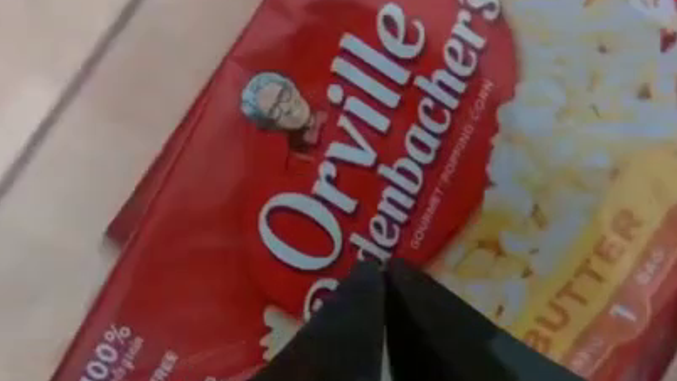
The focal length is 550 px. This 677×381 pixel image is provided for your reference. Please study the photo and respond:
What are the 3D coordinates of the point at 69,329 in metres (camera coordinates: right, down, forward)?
(-0.092, 0.047, 0.183)

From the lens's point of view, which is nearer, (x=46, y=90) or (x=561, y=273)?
(x=561, y=273)

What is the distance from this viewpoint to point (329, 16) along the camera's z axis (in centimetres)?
13.0

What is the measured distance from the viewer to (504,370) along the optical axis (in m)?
0.063

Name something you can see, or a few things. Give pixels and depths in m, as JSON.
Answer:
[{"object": "top bag", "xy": [460, 169], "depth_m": 0.135}]

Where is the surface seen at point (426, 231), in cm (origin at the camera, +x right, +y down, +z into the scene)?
(2.1, 1.0, 13.4)

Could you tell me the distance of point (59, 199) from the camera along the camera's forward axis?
18.4cm

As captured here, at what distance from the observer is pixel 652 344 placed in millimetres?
142

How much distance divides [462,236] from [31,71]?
154 mm

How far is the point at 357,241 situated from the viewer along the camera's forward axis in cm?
13.2

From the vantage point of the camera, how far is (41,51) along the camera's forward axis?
184 mm

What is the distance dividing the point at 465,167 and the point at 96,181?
0.125 m

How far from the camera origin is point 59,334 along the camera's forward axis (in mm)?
183

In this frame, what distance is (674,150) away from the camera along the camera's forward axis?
141 millimetres

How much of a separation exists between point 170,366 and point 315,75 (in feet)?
0.251

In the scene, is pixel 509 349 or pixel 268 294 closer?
pixel 509 349

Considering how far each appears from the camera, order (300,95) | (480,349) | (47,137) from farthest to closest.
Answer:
(47,137) > (300,95) > (480,349)
